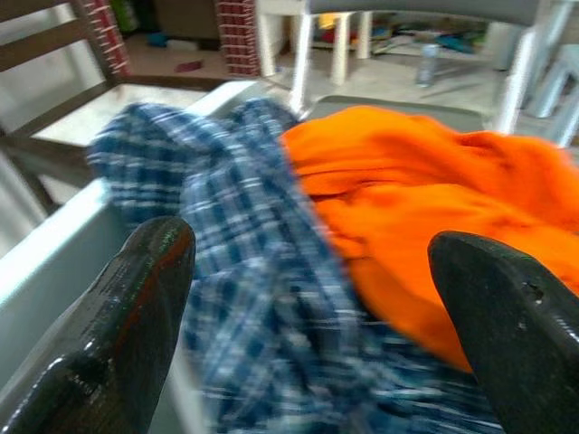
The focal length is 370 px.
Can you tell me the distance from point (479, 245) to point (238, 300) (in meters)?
0.12

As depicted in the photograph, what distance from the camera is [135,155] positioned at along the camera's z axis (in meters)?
0.23

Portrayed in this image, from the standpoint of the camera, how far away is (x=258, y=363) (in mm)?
163

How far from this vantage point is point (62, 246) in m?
0.21

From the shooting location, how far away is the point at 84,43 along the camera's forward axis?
40.08 inches

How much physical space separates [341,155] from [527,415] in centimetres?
19.7

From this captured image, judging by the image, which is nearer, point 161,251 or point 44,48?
point 161,251

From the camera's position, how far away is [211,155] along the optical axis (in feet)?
0.69

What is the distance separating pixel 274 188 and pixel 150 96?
0.81 m

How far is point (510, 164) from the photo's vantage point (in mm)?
215

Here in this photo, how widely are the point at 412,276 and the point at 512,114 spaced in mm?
678

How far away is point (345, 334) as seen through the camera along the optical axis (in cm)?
16.1

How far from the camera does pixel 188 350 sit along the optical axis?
0.643 ft

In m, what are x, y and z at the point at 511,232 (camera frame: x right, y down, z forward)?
(0.111, 0.007, 0.185)

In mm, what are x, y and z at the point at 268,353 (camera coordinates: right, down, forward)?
(-11, 60, 163)

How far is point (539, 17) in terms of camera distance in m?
0.65

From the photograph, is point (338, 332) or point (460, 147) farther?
point (460, 147)

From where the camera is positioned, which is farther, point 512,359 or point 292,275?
point 292,275

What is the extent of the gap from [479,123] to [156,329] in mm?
841

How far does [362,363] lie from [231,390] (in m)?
0.07

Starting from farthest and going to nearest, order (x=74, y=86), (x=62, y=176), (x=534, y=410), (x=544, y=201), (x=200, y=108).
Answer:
(x=74, y=86)
(x=62, y=176)
(x=200, y=108)
(x=544, y=201)
(x=534, y=410)

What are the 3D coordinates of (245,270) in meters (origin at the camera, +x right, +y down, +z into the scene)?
(-0.022, 0.025, 0.174)

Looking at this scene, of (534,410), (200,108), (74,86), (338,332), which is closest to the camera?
(534,410)
